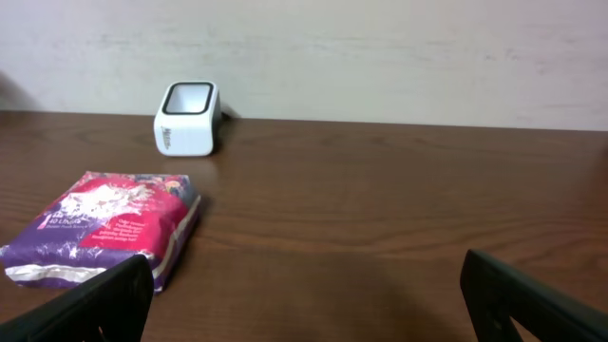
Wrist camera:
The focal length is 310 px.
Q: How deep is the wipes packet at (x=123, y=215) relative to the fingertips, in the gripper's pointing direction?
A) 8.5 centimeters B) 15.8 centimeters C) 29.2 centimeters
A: B)
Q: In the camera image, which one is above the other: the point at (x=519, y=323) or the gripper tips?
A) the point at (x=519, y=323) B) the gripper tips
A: B)
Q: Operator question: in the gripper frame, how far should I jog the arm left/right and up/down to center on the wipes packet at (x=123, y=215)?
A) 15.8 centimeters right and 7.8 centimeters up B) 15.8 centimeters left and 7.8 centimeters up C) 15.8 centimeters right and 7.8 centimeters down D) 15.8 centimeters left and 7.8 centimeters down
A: D)
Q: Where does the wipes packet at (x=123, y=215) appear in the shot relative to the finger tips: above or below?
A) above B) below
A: A)
